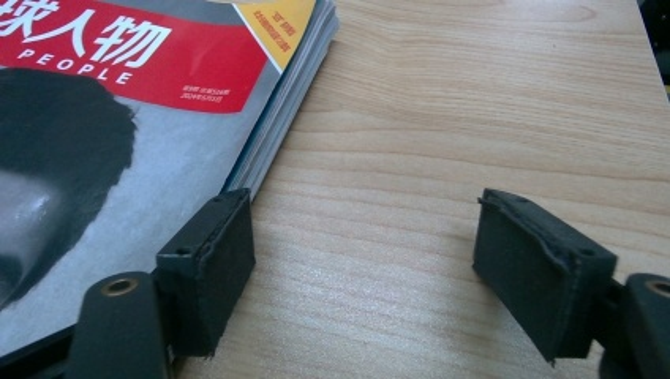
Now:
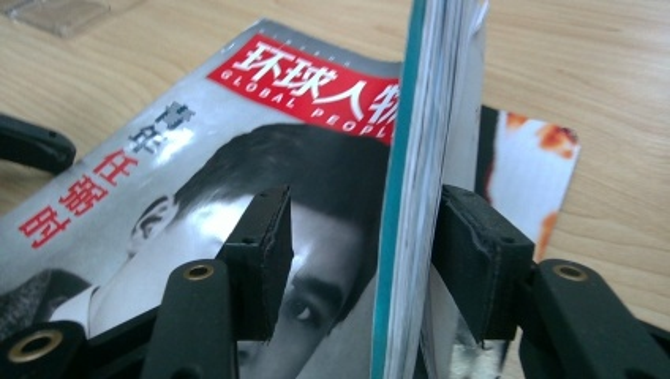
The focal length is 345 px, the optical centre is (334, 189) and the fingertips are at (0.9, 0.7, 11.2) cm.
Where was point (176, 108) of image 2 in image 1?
out of view
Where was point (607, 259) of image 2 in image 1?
[335, 149]
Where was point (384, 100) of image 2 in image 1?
[114, 33]
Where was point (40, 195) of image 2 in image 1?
out of view
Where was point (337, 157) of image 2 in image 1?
[44, 101]
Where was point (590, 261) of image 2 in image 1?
[318, 154]
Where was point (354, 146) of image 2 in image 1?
[69, 85]
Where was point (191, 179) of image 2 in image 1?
out of view
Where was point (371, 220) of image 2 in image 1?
[78, 179]
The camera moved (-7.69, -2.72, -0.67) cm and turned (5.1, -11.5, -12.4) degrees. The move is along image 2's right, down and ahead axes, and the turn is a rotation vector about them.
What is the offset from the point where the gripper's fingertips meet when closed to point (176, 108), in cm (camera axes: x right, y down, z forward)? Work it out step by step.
In image 1: out of view, so can't triangulate
Depth ~ 18.8 cm
Right of the camera = (x - centre x) * depth / focal length = (176 - 334) * 18.8 / 345 = -8.6 cm
Down from the camera = (y - centre y) * depth / focal length = (108 - 189) * 18.8 / 345 = -4.4 cm
Offset = (right, down, depth) - fingertips = (-8.6, -4.4, 18.8) - (0.9, 0.7, 11.2) = (-9.5, -5.1, 7.6) cm
Between the fingers? no
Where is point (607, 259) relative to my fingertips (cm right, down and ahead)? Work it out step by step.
In image 1: (335, 149)
Lens distortion: small
Without the rotation = (335, 149) rotated by (-5.1, 11.5, 12.4) degrees = (410, 188)
Disparity in x = 410 - 607 = -197 px
Pixels from centre = 410 - 334 = 76 px
Depth = (focal length * move right - pixels from centre * move ahead) / disparity = (345 * (-7.69) - 76 * (-0.67)) / (-197) = (-2653.05 - (-50.92)) / (-197) = -2602.13 / (-197) = 13.2 cm
Right of the camera ~ 10.6 cm
Down from the camera ~ 2.7 cm
Offset = (right, down, depth) - fingertips = (10.6, 2.7, 13.2) - (0.9, 0.7, 11.2) = (9.7, 2.0, 2.0) cm
Between the fingers? no
